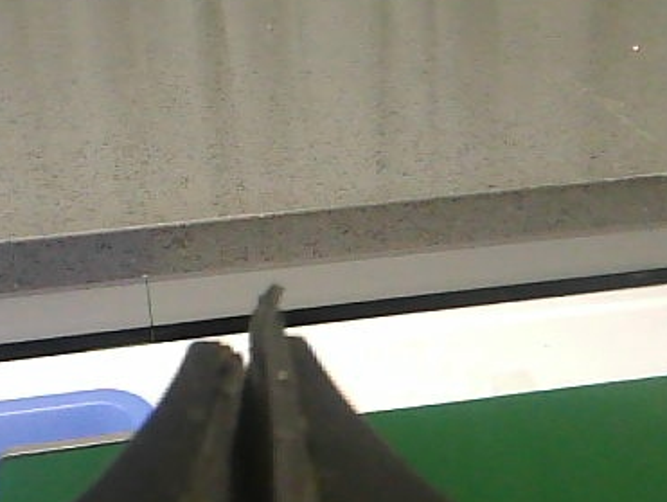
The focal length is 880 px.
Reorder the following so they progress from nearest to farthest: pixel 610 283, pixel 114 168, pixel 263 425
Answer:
pixel 263 425 → pixel 114 168 → pixel 610 283

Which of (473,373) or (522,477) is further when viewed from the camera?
(473,373)

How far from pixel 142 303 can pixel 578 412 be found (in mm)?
290

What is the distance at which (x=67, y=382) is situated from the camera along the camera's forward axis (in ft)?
1.864

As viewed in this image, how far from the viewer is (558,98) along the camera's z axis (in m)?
0.758

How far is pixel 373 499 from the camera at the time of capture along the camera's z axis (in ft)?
0.245

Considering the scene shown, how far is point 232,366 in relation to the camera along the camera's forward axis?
0.102 metres

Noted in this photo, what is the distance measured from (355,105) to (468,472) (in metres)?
0.392

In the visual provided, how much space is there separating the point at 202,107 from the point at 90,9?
0.357 meters

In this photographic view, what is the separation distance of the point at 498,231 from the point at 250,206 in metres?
0.173

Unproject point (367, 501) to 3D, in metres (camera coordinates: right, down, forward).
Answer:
(0.003, 0.020, 0.074)

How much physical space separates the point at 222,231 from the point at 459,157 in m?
0.191

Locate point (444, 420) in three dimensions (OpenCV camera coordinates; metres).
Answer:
(0.054, 0.083, 0.451)

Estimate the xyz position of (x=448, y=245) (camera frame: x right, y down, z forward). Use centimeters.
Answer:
(7.9, -0.4, 62.4)

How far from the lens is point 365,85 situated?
784mm

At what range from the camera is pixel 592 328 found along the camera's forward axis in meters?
0.641

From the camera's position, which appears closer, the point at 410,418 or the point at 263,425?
the point at 263,425

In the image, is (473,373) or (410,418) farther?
(473,373)

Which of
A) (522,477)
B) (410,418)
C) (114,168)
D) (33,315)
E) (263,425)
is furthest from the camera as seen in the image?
(114,168)

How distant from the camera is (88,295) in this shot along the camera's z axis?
1.927 ft

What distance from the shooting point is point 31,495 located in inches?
15.60

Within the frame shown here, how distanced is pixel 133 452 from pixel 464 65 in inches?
30.89

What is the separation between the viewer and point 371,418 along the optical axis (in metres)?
0.454
